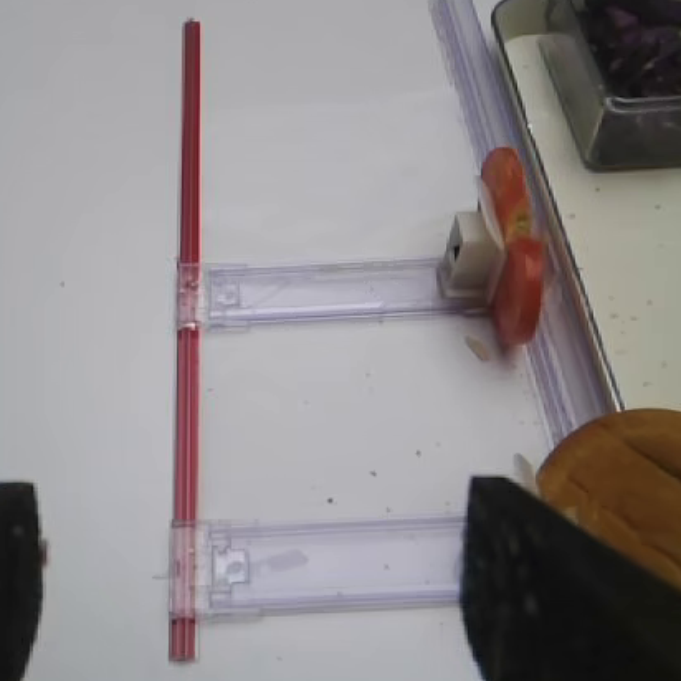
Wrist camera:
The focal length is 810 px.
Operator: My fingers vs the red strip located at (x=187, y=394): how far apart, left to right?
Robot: 2.5 cm to the left, approximately.
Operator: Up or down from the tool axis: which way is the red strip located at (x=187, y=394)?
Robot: Move down.
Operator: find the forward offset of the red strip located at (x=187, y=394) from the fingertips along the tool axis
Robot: Estimated 22.1 cm.
